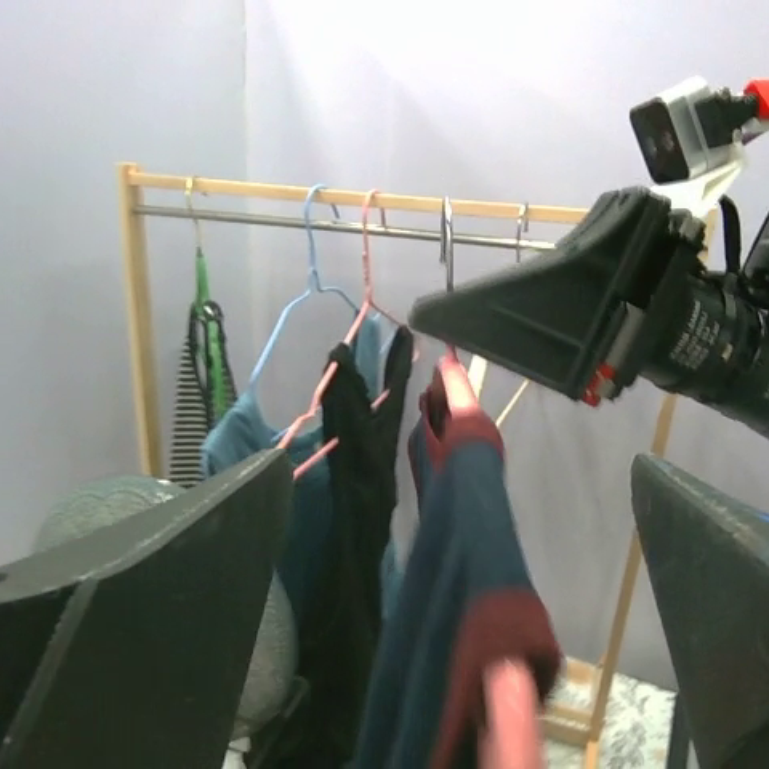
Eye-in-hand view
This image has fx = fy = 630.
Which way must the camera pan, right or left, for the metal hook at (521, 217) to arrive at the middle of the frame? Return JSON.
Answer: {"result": "right"}
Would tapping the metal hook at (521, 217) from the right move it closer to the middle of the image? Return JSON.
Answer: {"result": "yes"}
